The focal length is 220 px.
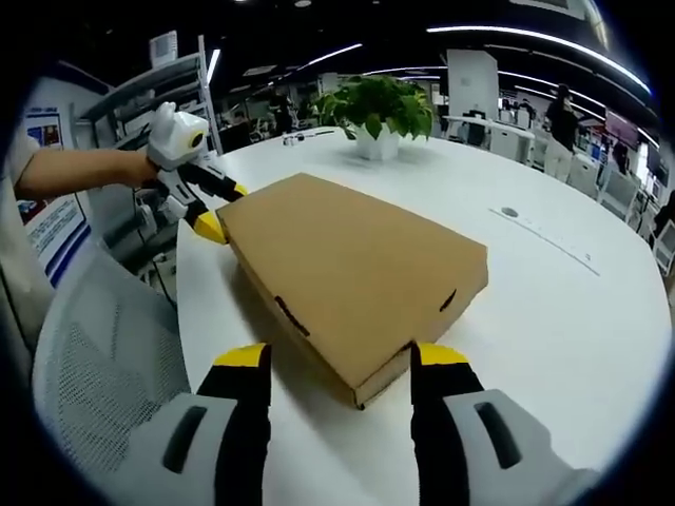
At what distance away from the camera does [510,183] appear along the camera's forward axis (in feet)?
1.58

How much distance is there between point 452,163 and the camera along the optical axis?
0.61 meters

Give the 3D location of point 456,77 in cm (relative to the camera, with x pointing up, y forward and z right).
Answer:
(416.7, 360.1, 284.5)

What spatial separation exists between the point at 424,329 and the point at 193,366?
241 mm

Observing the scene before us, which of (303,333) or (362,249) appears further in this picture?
(362,249)

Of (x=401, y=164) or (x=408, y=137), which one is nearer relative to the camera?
(x=401, y=164)

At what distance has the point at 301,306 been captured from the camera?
0.433ft

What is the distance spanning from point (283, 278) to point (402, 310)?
84mm

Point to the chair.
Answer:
[100,364]

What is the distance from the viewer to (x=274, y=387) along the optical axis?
17.3 cm

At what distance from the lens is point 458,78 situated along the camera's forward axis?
140.84 inches

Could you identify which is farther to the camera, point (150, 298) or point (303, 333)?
point (150, 298)

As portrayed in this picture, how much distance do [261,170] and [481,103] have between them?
549.7cm

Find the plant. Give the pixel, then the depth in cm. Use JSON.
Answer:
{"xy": [378, 111], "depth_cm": 53.4}

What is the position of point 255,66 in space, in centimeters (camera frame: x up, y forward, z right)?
(487.9, 413.2, -221.6)

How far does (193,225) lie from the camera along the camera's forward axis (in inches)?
8.49

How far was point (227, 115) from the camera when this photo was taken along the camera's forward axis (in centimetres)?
478.4

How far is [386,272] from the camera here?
14.4 cm

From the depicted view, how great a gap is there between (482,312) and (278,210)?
259 mm
